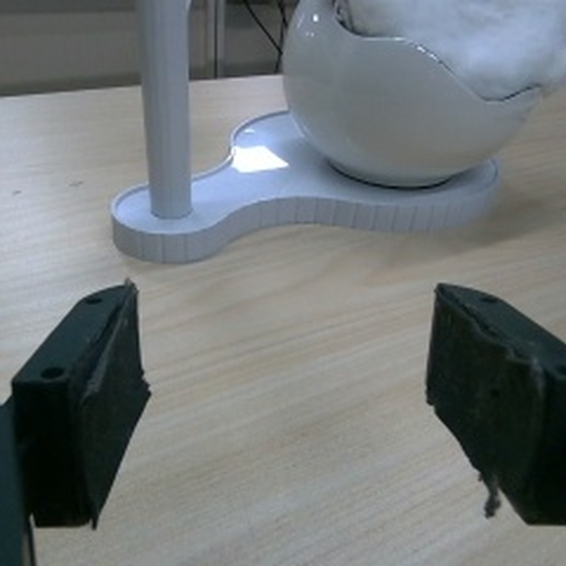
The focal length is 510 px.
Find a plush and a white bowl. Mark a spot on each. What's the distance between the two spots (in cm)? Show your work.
Plush: pixel (508, 43), depth ≈ 23.9 cm
White bowl: pixel (402, 128), depth ≈ 23.4 cm
Gap in the image plane ≈ 6.7 cm
Depth gap = 23.9 - 23.4 = 0.5 cm
Straight-line distance = √(gap in the image plane² + depth gap²) = √(6.7² + 0.5²) = 6.7 cm
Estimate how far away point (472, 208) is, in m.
0.277
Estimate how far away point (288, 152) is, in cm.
31.4
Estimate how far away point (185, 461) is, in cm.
14.4
